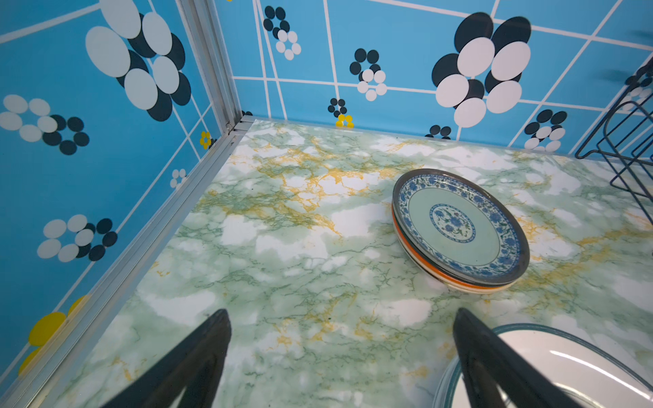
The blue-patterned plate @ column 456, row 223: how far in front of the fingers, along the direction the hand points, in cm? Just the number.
16
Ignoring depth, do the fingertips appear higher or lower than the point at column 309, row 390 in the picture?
higher
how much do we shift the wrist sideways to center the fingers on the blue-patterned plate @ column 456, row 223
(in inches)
right 6
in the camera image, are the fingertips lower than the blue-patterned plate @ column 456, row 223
yes
